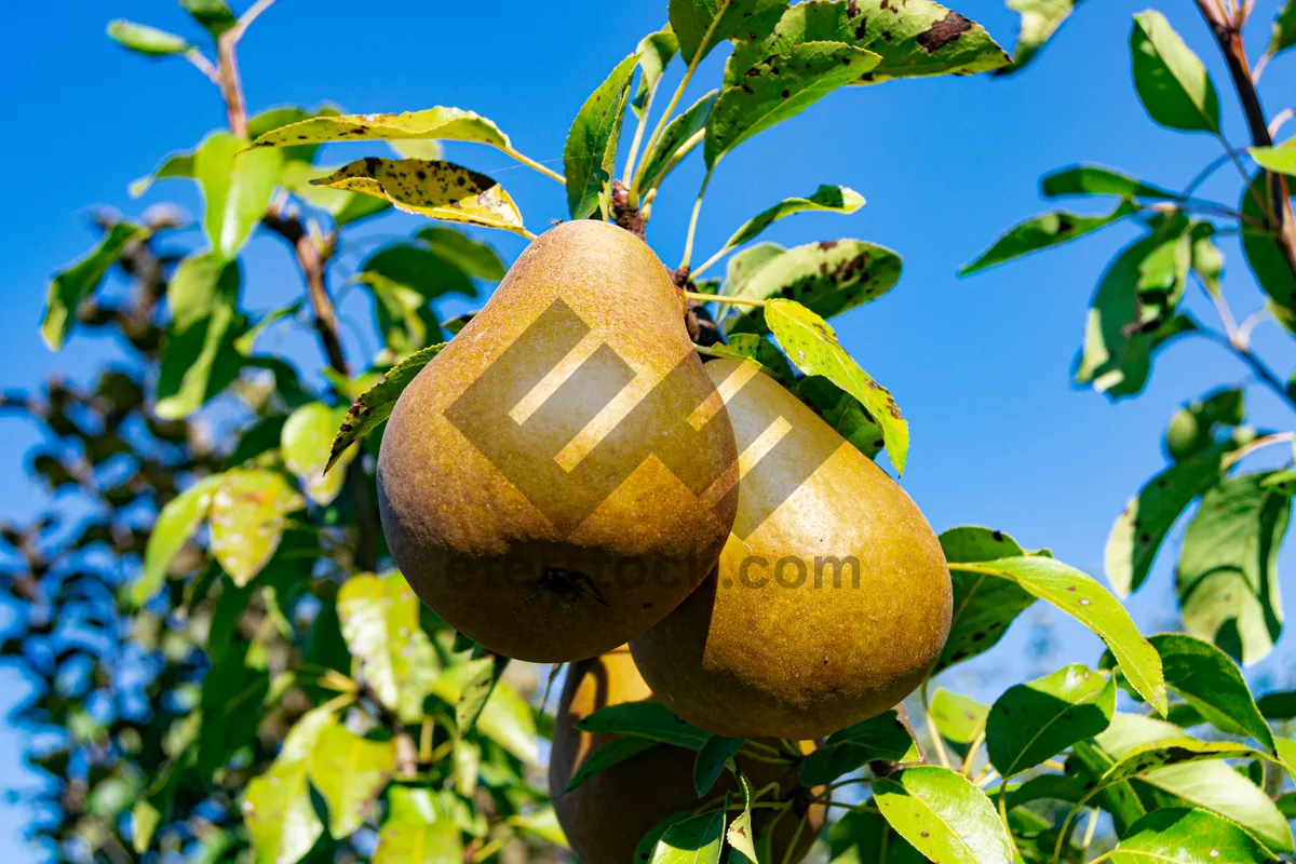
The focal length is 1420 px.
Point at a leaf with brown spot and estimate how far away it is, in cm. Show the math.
Pixel: (430, 190)
Edges: (311, 180), (521, 214)
Size in pixels = √((521 − 311)² + (214 − 180)²) = 213 px
Actual size ≈ 5.2 cm
Distance = focal length × actual size / size in pixels = 1420 × 5.2 / 213 = 34.7 cm
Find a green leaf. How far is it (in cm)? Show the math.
Pixel: (1088, 615)
Edges: (953, 563), (1165, 697)
Size in pixels = √((1165 − 953)² + (697 − 563)²) = 251 px
Actual size ≈ 5.8 cm
Distance = focal length × actual size / size in pixels = 1420 × 5.8 / 251 = 32.8 cm
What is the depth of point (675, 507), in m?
0.28
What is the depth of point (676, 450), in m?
0.29
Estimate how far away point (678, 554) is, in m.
0.29
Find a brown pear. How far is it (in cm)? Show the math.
Pixel: (559, 457)
Edges: (513, 656), (615, 228)
Size in pixels = √((615 − 513)² + (656 − 228)²) = 440 px
Actual size ≈ 8.9 cm
Distance = focal length × actual size / size in pixels = 1420 × 8.9 / 440 = 28.7 cm
